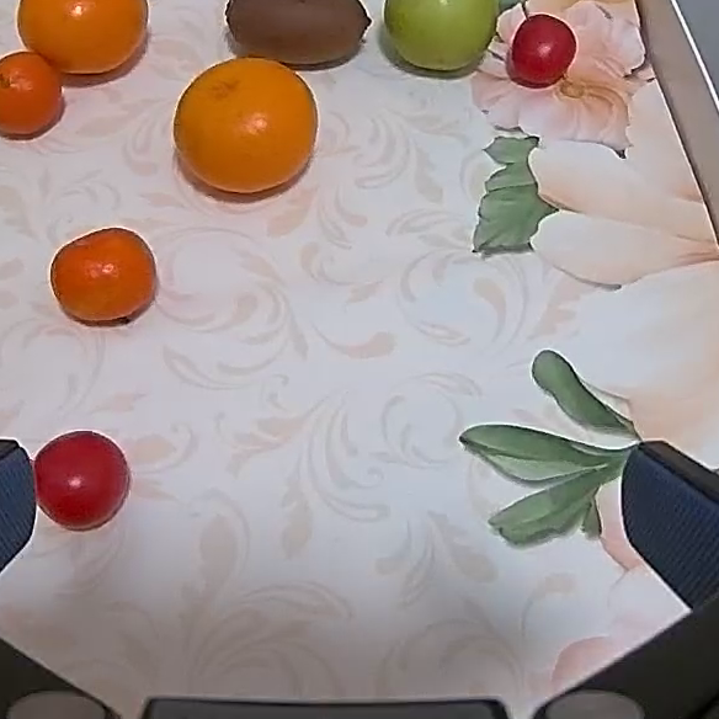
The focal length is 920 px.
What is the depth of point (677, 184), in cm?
38.7
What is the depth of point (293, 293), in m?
0.35
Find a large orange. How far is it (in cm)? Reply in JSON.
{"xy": [244, 122], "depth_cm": 35.8}
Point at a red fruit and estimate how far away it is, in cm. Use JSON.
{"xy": [544, 44], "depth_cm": 41.5}
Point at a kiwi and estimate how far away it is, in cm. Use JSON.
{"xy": [292, 17], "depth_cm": 41.2}
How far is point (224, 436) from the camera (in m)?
0.32
